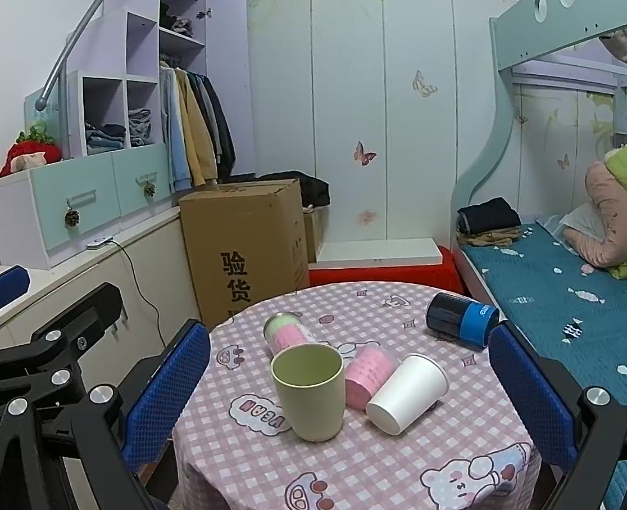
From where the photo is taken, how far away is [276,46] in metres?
1.686

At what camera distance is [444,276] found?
5.325 feet

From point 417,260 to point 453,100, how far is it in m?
0.903

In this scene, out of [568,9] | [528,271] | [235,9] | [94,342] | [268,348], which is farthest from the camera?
[235,9]

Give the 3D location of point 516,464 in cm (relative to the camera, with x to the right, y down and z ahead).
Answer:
(21.4, 23.9, 28.2)

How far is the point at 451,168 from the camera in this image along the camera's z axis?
1790 millimetres

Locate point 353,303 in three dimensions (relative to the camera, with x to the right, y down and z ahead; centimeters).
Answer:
(8.0, 9.8, 69.4)

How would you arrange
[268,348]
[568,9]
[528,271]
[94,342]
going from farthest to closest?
[528,271] → [568,9] → [268,348] → [94,342]

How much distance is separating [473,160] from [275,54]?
127.8 cm

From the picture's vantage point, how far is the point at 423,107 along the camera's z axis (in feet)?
5.566

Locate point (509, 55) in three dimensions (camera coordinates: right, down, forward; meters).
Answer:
(0.965, -0.981, 1.313)

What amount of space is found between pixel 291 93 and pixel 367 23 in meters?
0.584

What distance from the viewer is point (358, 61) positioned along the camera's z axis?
1659 millimetres

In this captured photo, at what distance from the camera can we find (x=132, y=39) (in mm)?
1228

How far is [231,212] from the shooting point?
4.214 feet

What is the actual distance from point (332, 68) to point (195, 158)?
2.930 feet

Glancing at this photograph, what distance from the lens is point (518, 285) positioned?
120.8 centimetres

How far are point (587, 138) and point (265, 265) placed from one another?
2003 mm

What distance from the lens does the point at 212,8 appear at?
1563 mm

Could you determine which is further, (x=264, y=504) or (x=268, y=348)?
(x=268, y=348)

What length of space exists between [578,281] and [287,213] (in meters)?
1.240

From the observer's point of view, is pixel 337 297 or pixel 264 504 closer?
pixel 264 504

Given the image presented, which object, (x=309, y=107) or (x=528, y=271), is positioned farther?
(x=309, y=107)
